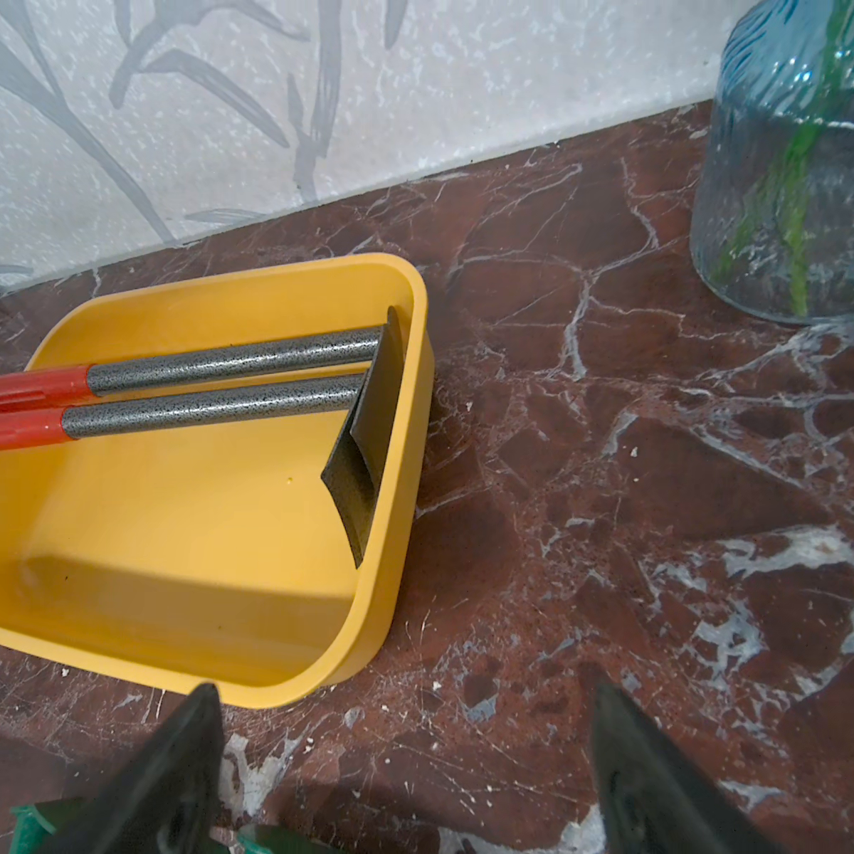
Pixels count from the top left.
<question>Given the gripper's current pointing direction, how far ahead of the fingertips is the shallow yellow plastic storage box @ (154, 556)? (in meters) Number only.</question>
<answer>0.214</answer>
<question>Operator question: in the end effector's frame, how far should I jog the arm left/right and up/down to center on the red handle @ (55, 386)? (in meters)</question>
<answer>left: 0.257, down: 0.043</answer>
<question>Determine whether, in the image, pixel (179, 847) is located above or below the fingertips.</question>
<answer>below</answer>
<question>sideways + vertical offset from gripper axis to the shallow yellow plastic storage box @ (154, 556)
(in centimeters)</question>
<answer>left: 18.4, down: 14.7</answer>
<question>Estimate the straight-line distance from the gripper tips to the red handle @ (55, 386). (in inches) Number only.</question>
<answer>14.6</answer>
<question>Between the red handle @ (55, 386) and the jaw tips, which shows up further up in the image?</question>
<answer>the red handle @ (55, 386)</answer>
